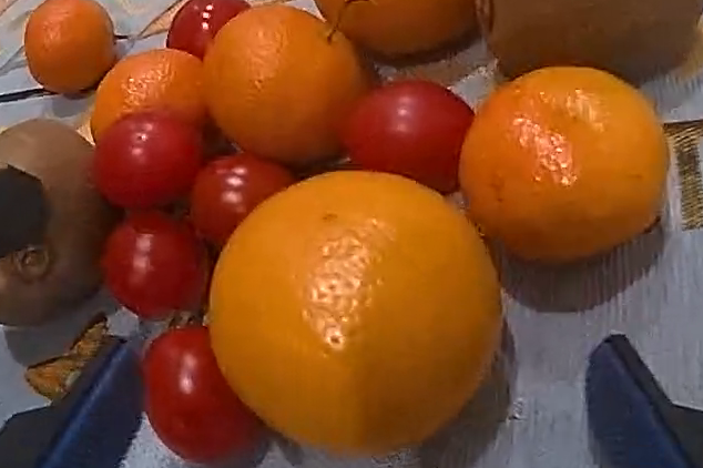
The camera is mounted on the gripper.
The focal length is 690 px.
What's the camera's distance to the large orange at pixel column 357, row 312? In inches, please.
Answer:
It's about 4.3 in away.
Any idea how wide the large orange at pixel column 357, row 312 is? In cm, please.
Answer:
I'd put it at 5.5 cm.
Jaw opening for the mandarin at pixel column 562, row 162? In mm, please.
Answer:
Roughly 43 mm.
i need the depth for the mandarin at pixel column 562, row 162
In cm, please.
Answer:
Roughly 12.8 cm.
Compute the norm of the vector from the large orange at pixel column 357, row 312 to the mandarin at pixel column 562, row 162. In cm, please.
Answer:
roughly 4.9 cm
